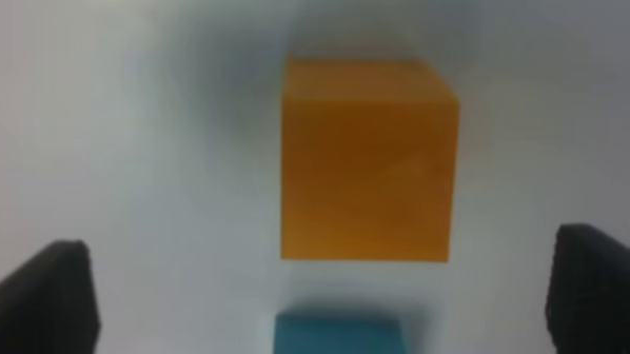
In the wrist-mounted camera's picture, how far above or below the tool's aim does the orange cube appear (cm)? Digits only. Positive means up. 1.0
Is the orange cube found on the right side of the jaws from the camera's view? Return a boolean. True
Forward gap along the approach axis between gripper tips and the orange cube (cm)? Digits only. 3.5
